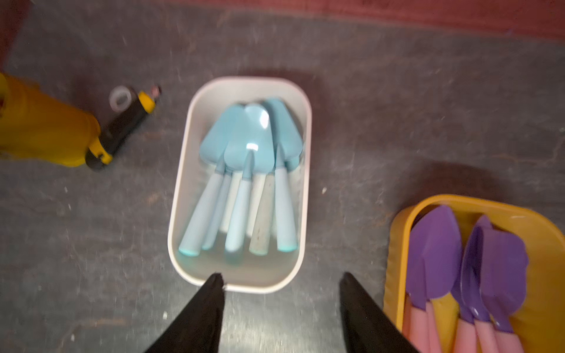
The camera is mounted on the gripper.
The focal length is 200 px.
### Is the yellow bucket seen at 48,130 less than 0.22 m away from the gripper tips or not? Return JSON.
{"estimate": false}

